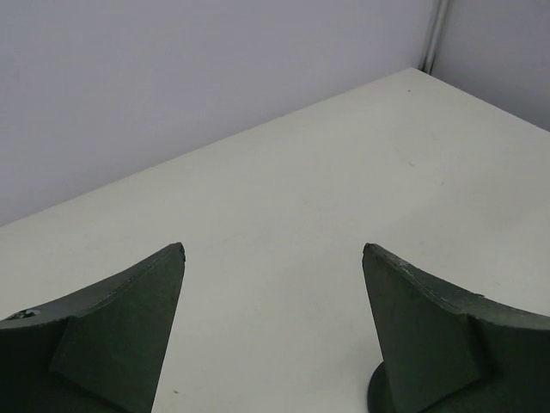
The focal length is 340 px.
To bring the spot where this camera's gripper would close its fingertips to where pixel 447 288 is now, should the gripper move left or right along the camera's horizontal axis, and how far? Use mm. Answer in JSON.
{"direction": "right", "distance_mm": 49}

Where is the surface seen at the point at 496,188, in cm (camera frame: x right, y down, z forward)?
(37.5, -4.1, 57.1)

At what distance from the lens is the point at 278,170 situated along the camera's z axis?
63.9 cm

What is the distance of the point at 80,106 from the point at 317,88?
18.90 inches

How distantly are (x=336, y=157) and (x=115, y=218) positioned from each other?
42.0 cm

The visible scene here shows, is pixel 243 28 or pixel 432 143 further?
pixel 432 143

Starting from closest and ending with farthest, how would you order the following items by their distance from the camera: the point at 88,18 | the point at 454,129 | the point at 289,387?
the point at 289,387
the point at 88,18
the point at 454,129

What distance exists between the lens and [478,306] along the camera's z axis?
78 mm

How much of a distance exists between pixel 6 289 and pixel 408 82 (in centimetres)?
91.5

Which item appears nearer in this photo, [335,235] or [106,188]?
[335,235]

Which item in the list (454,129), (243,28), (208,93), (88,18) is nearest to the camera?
(88,18)

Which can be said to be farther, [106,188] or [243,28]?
[106,188]

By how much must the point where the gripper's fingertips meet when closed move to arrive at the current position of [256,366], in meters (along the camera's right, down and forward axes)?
(-0.023, 0.168, 0.255)

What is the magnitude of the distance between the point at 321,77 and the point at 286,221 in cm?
38.0

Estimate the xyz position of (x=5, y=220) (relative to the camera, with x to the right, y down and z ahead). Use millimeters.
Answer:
(-478, 15, 587)

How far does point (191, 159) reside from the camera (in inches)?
26.82

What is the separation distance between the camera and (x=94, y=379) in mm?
77

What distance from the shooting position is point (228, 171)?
0.65 m

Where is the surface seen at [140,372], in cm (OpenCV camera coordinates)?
(-4.2, 4.9, 10.2)

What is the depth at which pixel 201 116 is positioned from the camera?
65.7 centimetres

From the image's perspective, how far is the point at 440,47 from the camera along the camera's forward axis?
84.9cm

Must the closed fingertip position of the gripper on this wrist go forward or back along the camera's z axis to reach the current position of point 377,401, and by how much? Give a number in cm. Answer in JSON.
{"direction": "forward", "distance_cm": 21.6}

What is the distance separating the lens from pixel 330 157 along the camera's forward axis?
654 millimetres

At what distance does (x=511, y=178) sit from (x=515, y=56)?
1.038 feet

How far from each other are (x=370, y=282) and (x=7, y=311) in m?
0.56

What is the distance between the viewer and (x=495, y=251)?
1.593ft

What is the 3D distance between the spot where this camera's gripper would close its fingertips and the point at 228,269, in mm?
364
